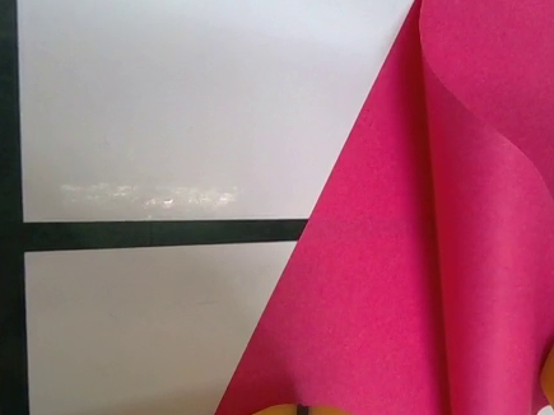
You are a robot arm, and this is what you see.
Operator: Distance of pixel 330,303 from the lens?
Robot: 9.5 centimetres
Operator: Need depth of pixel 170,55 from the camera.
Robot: 7.7 centimetres
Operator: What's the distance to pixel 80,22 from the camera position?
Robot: 7.1 centimetres
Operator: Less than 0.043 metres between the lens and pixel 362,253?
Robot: no
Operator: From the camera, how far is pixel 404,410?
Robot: 10.6 centimetres
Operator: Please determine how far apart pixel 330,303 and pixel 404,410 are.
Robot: 3.3 centimetres
